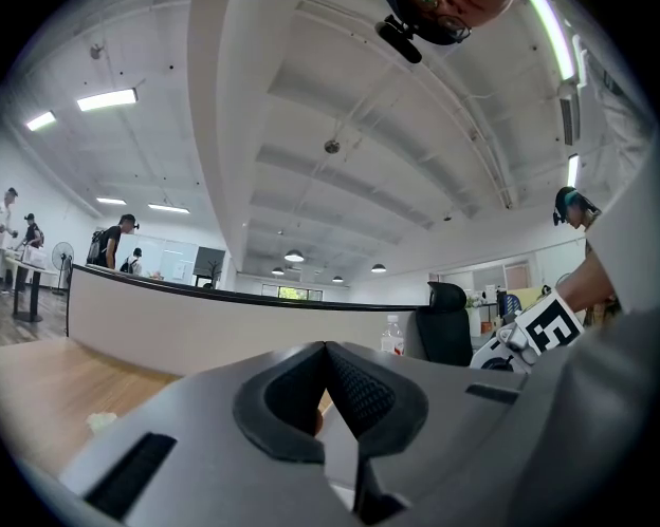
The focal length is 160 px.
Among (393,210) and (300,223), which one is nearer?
(393,210)

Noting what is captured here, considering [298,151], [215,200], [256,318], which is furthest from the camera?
[298,151]

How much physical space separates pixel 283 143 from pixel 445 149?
2.970 m

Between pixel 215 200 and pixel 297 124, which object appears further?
pixel 297 124

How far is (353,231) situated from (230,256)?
13.374ft

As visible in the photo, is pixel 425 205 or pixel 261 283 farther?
pixel 261 283

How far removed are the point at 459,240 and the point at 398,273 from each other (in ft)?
7.846

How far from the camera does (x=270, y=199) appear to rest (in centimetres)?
398.2

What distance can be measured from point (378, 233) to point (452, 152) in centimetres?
359.2

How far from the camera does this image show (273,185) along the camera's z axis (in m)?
3.486

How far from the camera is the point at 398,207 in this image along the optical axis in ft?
13.868

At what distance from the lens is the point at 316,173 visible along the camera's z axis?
3224mm

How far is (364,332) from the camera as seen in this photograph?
0.600 metres

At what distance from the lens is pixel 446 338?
2.298 ft

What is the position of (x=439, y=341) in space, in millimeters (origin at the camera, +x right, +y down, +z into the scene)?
(554, 392, 672)

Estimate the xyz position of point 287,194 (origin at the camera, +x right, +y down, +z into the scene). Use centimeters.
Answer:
(-108.6, -176.7, 381.5)

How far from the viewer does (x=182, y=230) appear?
369.2 centimetres

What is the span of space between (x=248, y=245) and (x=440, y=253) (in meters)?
7.046

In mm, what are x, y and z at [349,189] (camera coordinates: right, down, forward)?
(467, -1742, 3546)

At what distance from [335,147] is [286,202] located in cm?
269.9

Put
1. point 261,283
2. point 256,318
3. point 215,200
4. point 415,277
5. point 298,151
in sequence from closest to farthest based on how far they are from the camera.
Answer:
point 256,318, point 215,200, point 298,151, point 415,277, point 261,283

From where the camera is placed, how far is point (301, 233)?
5.730 meters

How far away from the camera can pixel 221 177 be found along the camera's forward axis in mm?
1375
